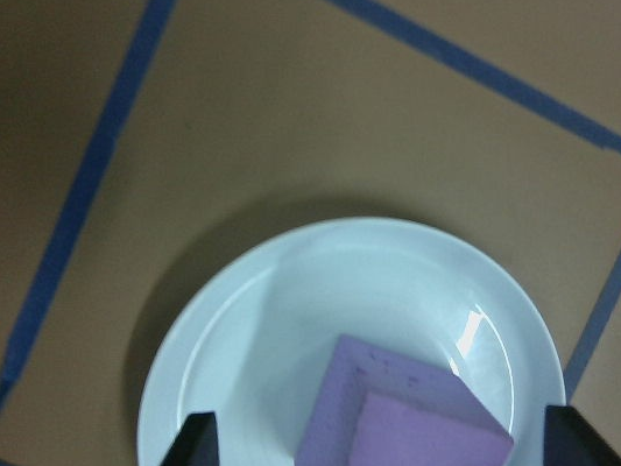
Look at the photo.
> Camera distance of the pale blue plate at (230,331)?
0.236 metres
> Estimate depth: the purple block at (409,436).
0.184 metres
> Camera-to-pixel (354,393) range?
0.198 metres
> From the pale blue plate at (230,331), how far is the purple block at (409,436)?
0.090 metres
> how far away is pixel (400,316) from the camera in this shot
0.246 metres
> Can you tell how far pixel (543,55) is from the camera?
0.242 metres
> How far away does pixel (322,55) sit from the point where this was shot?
0.230 metres
